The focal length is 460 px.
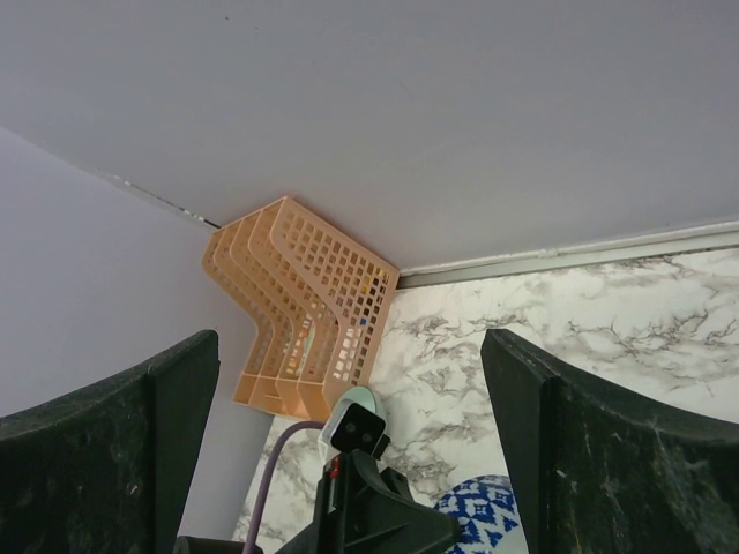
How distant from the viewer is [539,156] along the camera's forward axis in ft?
1.639

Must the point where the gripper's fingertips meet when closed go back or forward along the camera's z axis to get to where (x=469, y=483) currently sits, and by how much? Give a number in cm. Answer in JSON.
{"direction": "forward", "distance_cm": 14.3}

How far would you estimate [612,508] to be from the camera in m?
0.071

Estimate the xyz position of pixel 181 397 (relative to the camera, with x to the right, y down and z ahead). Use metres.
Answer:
(-0.049, 0.031, 0.117)

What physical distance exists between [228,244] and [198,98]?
1.118ft

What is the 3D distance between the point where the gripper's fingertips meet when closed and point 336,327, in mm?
724

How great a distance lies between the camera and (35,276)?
2.590ft

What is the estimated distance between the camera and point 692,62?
0.354 m

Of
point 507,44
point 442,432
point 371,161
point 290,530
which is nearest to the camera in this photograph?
point 507,44

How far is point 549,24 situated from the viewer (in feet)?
1.187

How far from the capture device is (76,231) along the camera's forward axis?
0.835m

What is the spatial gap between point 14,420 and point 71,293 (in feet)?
2.900

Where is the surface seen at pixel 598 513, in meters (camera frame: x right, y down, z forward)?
(0.038, 0.039, 0.076)

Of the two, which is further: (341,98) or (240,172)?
(240,172)

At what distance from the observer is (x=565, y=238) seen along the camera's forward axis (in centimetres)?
62.5

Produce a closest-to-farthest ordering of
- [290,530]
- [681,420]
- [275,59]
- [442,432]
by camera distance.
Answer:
[681,420]
[275,59]
[442,432]
[290,530]

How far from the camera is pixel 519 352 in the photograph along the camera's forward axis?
11.6 cm

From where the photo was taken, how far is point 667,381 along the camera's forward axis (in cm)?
46.4

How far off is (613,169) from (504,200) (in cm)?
14.0

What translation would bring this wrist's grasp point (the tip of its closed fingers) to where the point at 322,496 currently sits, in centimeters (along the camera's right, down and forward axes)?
(-2.9, 13.9, 17.8)

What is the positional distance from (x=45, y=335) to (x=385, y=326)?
60.2 cm

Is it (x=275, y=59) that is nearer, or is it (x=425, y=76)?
(x=425, y=76)

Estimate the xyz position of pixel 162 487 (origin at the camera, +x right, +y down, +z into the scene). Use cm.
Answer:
(-4.9, 4.9, 10.6)

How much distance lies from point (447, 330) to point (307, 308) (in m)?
0.262

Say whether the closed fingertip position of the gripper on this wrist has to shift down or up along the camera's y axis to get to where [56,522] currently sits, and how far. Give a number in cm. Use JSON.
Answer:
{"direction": "down", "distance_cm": 2.0}

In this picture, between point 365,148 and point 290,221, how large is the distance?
0.222 meters

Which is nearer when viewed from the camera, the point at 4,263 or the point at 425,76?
the point at 425,76
